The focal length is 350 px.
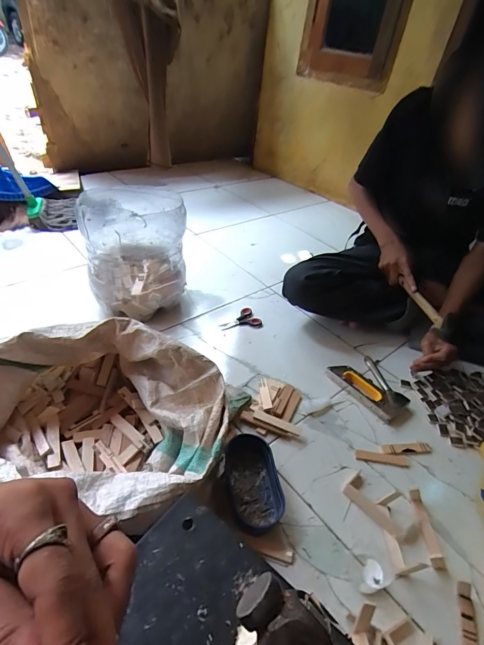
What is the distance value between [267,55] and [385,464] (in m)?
1.799

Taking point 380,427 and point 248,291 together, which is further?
point 248,291

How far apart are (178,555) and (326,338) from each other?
0.635 m

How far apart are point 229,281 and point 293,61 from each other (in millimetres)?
1084

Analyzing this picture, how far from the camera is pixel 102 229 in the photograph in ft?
2.346

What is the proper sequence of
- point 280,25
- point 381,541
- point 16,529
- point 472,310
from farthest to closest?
point 280,25 → point 472,310 → point 381,541 → point 16,529

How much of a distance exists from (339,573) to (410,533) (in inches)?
5.47

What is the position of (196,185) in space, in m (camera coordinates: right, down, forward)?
(-0.208, -0.620, 1.590)

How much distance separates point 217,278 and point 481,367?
74.2 cm

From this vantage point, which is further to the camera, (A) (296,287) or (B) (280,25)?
(B) (280,25)

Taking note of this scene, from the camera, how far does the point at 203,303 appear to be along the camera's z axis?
1005mm

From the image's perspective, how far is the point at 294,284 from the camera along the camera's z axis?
0.836 m

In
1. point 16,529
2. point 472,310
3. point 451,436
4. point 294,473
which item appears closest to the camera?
point 16,529

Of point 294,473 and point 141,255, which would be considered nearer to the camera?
point 294,473

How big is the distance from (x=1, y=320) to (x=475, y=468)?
1.164 metres

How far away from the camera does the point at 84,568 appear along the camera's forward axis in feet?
0.565

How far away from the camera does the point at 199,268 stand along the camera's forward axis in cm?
108.3

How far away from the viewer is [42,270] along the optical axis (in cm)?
107.7

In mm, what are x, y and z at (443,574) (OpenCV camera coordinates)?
(298, 374, 521)

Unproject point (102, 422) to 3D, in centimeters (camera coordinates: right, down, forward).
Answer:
(-25.8, 18.5, 64.9)

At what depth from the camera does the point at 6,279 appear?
105.0 centimetres

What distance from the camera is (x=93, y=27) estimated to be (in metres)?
1.157

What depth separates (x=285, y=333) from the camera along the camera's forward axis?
92.3cm
